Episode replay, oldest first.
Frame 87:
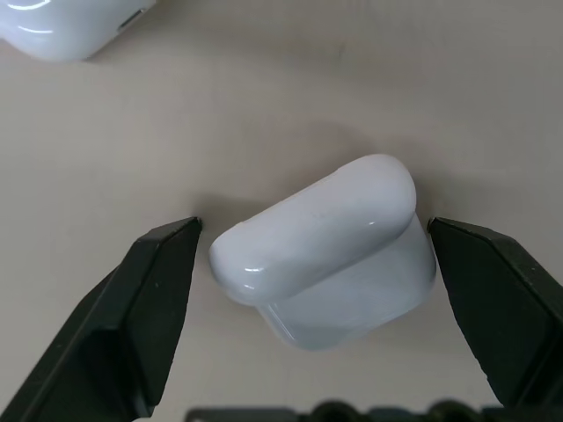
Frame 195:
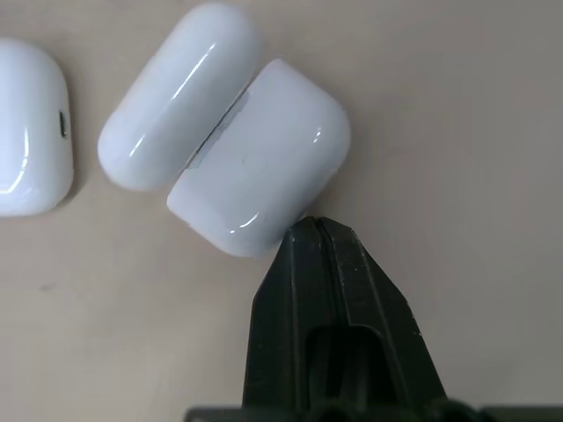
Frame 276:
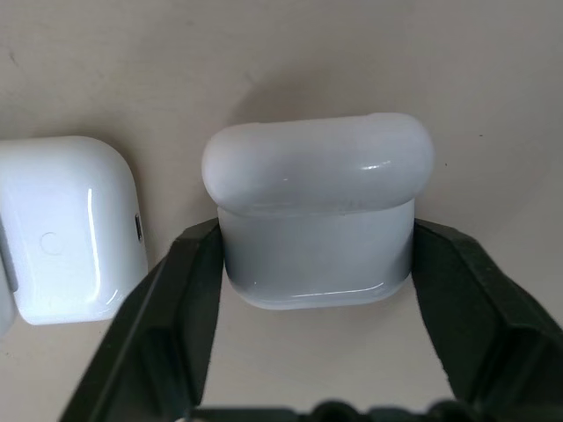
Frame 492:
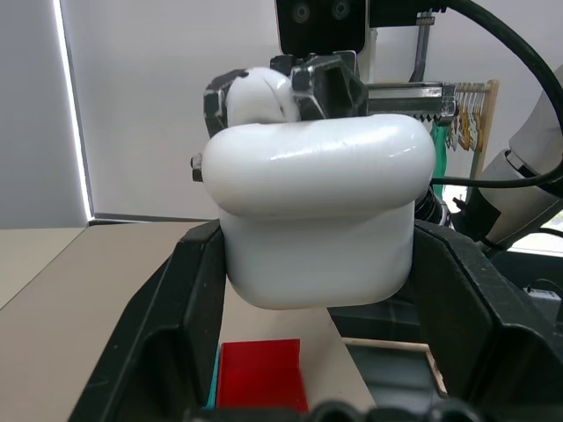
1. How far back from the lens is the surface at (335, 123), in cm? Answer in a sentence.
In this image, the depth of the surface at (335, 123) is roughly 7.5cm.
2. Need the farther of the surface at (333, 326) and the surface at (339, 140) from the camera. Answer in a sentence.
Looking at the surface at (333, 326) and the surface at (339, 140), the one further back is the surface at (333, 326).
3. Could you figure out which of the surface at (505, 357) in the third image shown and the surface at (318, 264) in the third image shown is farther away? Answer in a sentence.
From the camera's viewpoint, the farther of the surface at (505, 357) in the third image shown and the surface at (318, 264) in the third image shown is the surface at (318, 264) in the third image shown.
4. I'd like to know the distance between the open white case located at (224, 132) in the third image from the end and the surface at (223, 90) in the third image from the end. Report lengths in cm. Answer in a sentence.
The straight-line distance between the open white case located at (224, 132) in the third image from the end and the surface at (223, 90) in the third image from the end is 1.0cm.
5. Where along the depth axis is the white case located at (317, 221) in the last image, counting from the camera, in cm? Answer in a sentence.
The depth of the white case located at (317, 221) in the last image is 8.3cm.
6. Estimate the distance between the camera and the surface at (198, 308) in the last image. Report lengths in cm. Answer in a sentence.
The surface at (198, 308) in the last image sits 6.6cm from the camera.
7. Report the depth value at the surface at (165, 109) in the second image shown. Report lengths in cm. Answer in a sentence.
The z-distance from the camera to the surface at (165, 109) in the second image shown is 7.8cm.
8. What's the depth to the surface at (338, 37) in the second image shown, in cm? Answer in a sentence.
The camera sees the surface at (338, 37) in the second image shown at a depth of 9.5cm.
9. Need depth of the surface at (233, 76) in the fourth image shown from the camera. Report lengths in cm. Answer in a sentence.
Relative to the camera, the surface at (233, 76) in the fourth image shown sits at a depth of 8.2cm.
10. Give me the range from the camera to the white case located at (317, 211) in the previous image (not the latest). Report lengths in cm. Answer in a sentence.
The scene depth at the white case located at (317, 211) in the previous image (not the latest) is 7.9cm.
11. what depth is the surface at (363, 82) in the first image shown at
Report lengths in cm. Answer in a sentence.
The camera's distance to the surface at (363, 82) in the first image shown comes out to 9.3cm.
